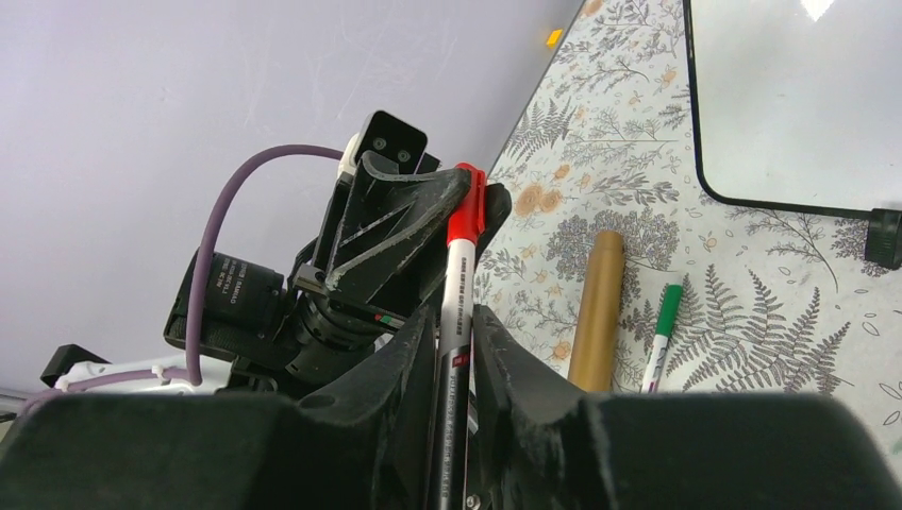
Q1. Toward which side of the frame must the green pen at (x=674, y=289) be moved to get to the red marker at (x=468, y=218)? Say left or right.
A1. left

Q2. How must the whiteboard at (x=797, y=66) translate in the camera frame (left/right, up/down, forward/back) to arrive where the green pen at (x=674, y=289) is?
A2. 28 millimeters left, 137 millimeters down and 93 millimeters forward

Q3. Can you tell me whether moving the gripper 20 millimeters forward would leave its fingertips short of the red marker at (x=468, y=218)? Answer yes or no.
A3. yes

